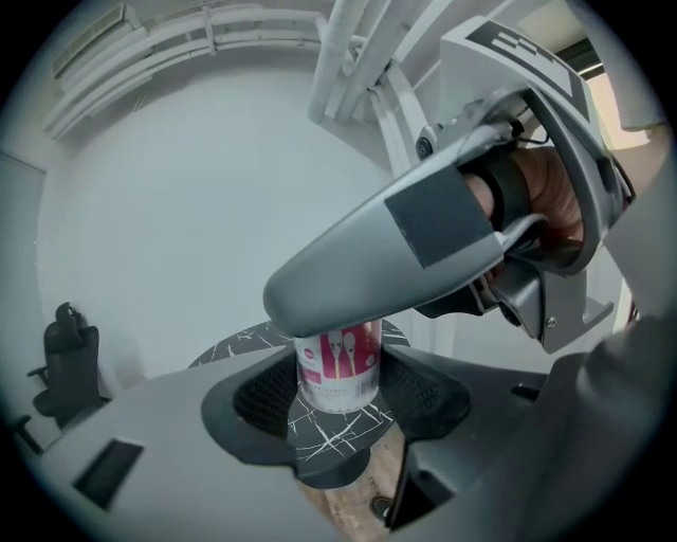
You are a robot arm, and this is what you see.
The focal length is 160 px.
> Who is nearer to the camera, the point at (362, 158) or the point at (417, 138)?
the point at (417, 138)
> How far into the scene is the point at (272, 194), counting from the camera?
0.897 metres
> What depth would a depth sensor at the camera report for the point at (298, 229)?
0.955 metres
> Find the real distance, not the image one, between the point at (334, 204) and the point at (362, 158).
0.487 metres
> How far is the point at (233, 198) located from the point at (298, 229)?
0.453 metres
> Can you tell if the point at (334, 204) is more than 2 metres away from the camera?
no
